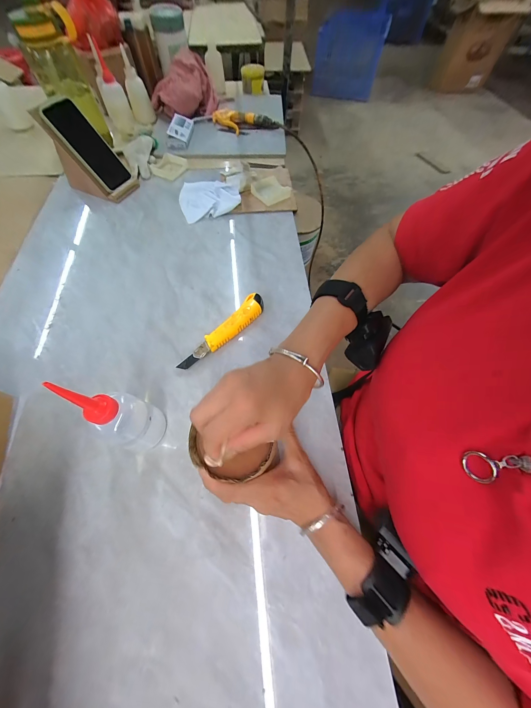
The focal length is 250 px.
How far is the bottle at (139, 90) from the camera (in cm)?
74.1
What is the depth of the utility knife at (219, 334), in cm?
42.7
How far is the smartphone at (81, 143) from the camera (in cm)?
56.2
